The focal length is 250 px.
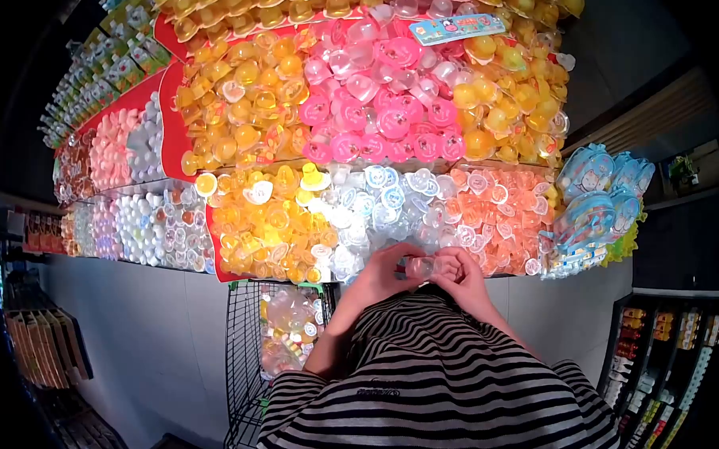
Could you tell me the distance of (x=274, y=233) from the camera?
0.538m

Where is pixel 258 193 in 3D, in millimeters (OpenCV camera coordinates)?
(-223, -69, 508)

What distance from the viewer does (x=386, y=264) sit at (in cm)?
40.6

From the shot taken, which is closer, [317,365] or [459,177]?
[317,365]

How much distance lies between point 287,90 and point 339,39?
5.51 inches

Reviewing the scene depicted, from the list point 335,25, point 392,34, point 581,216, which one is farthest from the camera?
point 581,216

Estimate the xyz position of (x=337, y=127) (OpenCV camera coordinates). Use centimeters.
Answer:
(-4.1, -17.7, 42.4)

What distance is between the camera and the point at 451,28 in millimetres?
310

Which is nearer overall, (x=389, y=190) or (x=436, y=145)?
(x=436, y=145)

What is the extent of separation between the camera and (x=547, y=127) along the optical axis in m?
0.402

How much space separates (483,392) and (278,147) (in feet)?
1.568

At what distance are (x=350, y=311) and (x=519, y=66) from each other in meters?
0.589

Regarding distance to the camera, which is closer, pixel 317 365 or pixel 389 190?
pixel 317 365

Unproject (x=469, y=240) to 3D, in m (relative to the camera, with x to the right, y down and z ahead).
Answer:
(0.258, 0.037, 0.538)

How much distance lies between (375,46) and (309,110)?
17.7 cm

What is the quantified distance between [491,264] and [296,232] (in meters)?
0.502

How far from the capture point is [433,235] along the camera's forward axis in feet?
1.773

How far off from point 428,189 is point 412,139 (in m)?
0.121

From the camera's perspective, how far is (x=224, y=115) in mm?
419

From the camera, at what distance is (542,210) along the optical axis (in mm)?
509

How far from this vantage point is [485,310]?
1.211 feet

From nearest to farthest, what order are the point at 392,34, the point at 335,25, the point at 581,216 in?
the point at 335,25, the point at 392,34, the point at 581,216

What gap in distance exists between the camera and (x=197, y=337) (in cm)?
154.0
